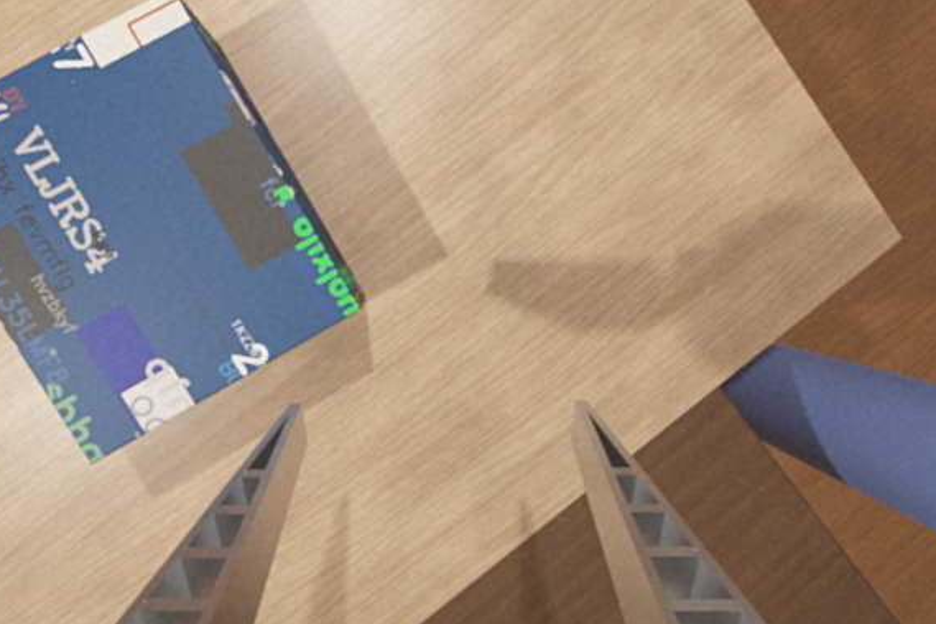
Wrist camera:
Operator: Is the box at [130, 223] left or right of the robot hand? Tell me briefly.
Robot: Hmm, left.
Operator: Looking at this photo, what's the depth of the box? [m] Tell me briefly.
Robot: 0.206 metres or so.
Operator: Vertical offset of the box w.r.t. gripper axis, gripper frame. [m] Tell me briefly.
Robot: That's 0.039 metres up, gripper frame.
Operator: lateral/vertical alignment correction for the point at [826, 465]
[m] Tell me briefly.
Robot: 0.286 metres right and 0.184 metres down, then it's aligned.
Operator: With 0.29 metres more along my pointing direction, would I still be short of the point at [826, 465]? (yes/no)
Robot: No.
